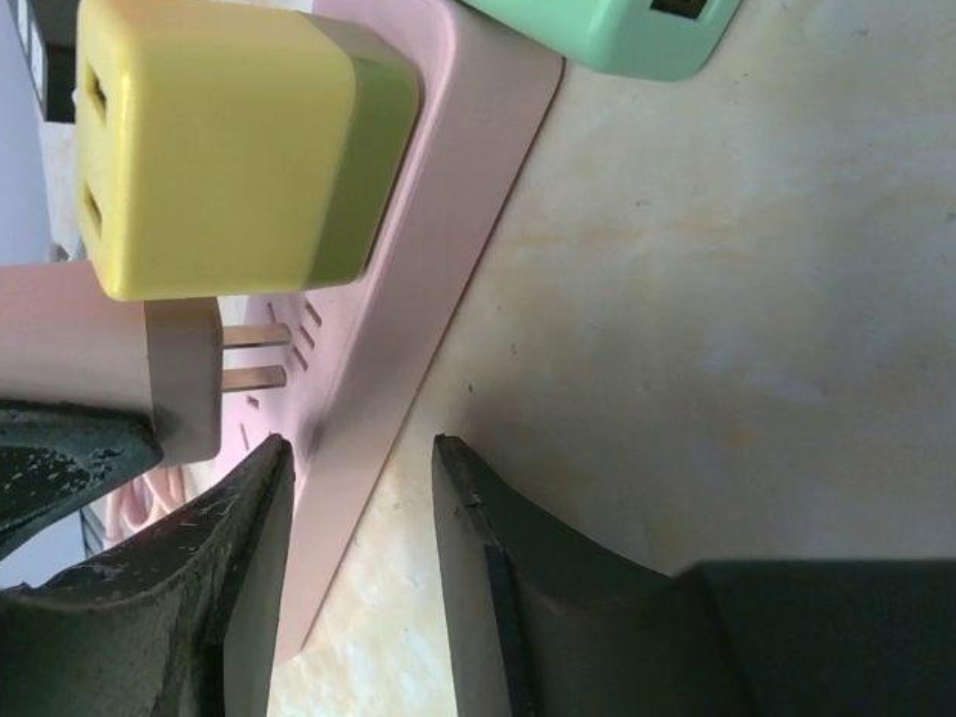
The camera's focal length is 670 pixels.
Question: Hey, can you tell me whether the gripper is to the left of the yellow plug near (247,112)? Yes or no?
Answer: No

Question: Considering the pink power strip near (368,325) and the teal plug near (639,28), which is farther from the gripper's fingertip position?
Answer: teal plug

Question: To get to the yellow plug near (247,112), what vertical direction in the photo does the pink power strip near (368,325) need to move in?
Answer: up

